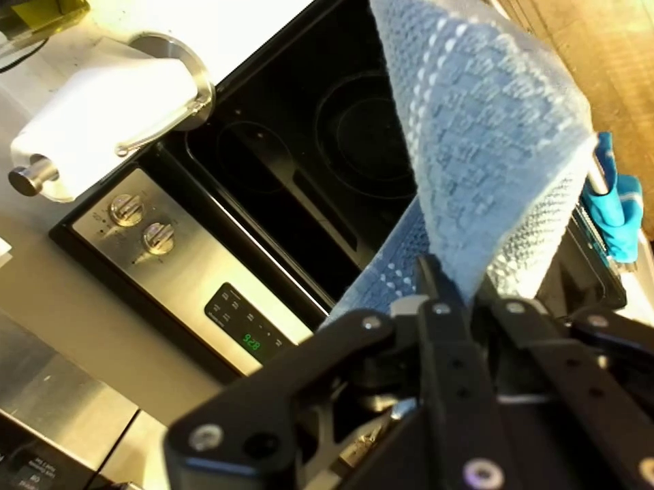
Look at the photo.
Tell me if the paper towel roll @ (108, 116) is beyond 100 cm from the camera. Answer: no
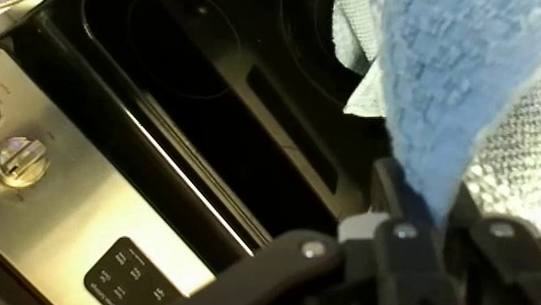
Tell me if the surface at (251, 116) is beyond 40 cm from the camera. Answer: yes
